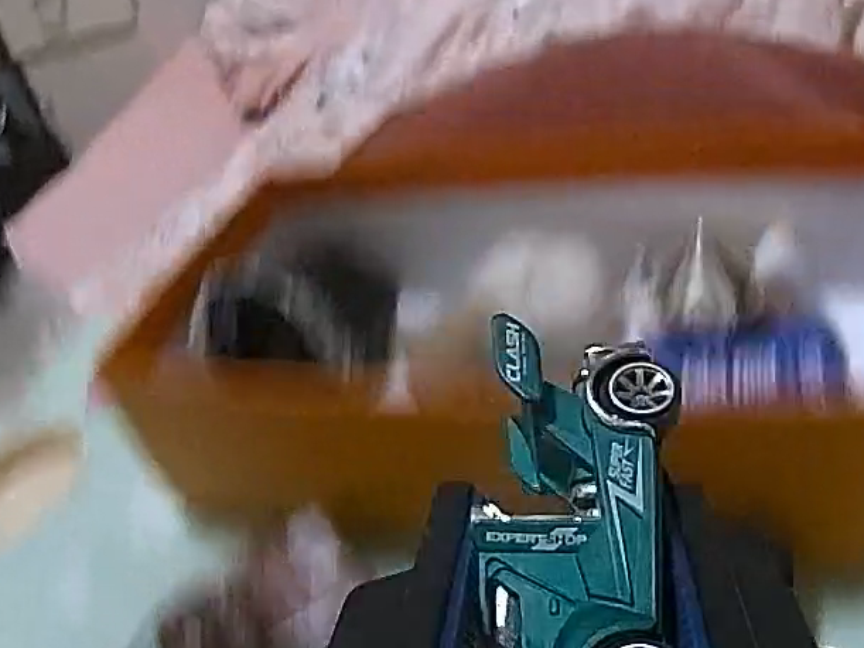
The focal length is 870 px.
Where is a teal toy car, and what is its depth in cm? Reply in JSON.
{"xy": [570, 589], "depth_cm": 9.9}
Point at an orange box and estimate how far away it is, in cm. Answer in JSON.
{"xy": [256, 442], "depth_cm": 23.2}
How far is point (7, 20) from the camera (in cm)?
127.4
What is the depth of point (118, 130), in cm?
110.0
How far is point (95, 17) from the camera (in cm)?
123.5
